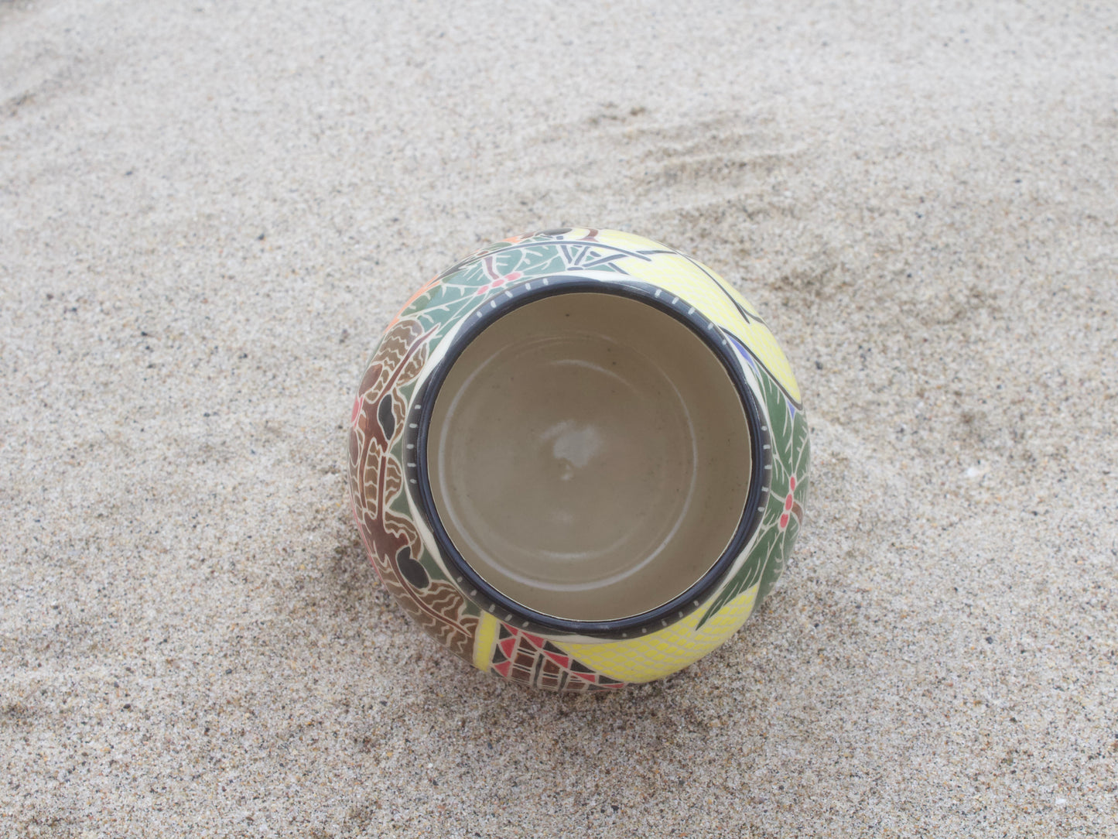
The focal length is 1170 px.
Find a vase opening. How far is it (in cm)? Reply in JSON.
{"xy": [588, 457], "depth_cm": 39.9}
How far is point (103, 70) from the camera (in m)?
0.528
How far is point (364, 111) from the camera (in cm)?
50.9
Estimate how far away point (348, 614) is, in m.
0.406
